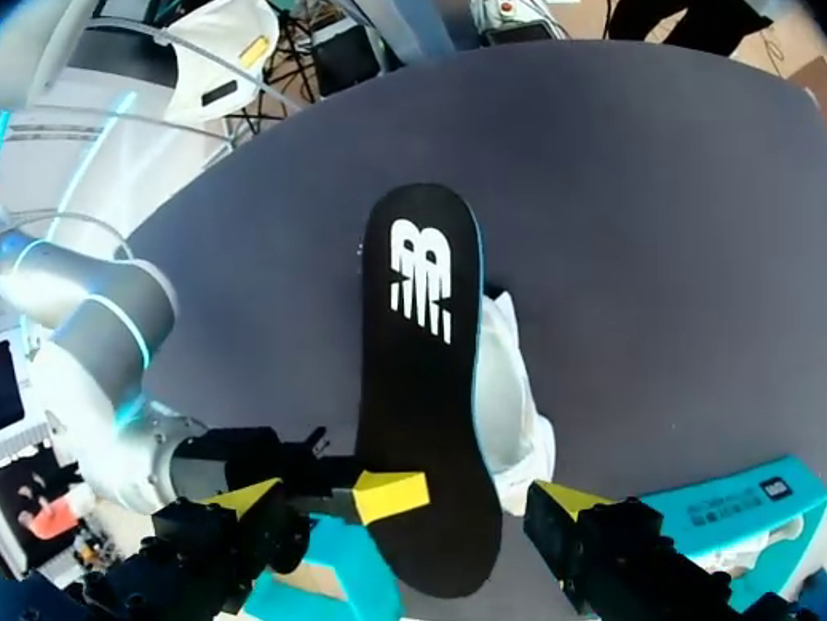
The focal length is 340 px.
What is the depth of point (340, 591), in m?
0.609
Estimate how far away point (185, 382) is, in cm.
60.2
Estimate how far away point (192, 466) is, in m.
0.188
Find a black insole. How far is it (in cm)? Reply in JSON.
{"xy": [420, 246], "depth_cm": 15.4}
